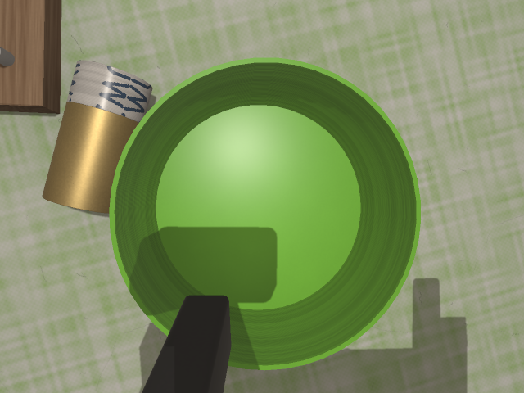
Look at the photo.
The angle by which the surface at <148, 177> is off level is 81°.
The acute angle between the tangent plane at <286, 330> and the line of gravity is 7°.
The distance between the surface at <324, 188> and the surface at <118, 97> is 10.6 cm.
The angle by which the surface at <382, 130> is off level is 88°.
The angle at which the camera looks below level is 85°.
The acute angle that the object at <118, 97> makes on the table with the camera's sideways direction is 75°.
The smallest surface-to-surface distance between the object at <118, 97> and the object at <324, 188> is 0.7 cm.
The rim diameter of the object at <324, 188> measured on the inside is 11.5 cm.
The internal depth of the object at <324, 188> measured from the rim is 4.8 cm.
